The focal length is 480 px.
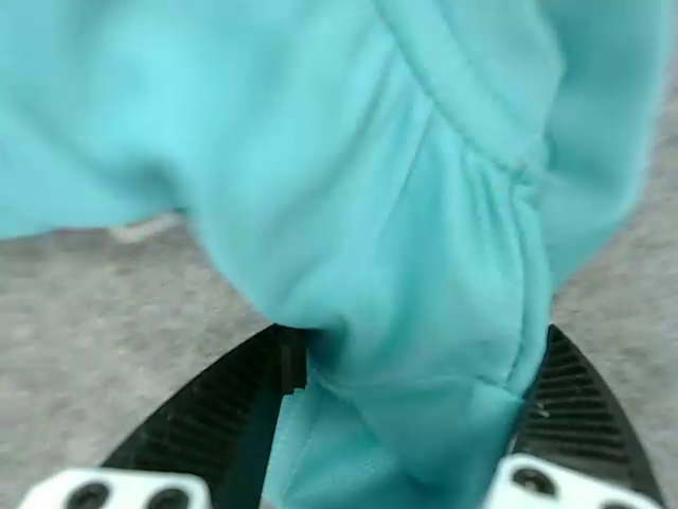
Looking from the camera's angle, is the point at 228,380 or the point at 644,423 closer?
the point at 228,380

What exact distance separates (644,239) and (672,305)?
2.2 centimetres

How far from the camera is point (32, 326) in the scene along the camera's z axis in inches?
5.01

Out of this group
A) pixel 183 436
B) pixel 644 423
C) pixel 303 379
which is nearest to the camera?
pixel 183 436

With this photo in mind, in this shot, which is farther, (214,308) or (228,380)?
(214,308)

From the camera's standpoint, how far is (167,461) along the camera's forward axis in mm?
81

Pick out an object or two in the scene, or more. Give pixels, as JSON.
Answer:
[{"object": "teal shirt", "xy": [319, 159]}]

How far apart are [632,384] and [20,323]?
168 mm

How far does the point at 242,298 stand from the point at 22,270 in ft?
0.182

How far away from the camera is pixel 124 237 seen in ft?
0.394

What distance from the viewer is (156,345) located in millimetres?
130

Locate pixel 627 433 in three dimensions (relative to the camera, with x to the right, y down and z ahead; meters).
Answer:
(0.052, 0.032, 0.084)

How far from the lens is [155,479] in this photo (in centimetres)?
7.4

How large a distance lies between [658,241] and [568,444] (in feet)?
0.234

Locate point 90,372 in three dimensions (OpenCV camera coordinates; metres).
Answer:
(-0.064, 0.033, 0.131)

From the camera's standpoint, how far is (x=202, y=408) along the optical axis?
3.65 inches

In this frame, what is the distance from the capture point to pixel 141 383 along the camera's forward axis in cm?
13.3

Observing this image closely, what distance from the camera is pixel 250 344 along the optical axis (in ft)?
0.367
